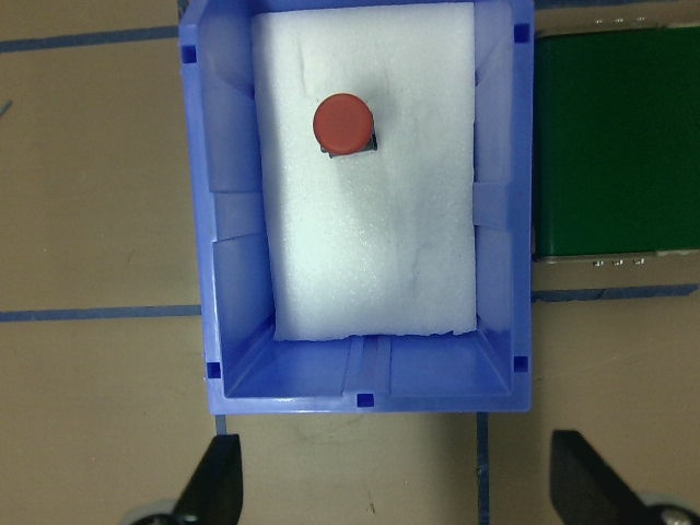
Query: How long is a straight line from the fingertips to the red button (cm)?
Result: 21.9
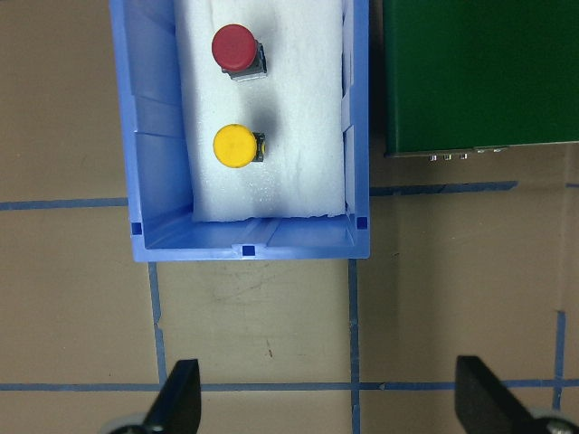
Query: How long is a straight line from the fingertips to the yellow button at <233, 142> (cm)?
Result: 24.9
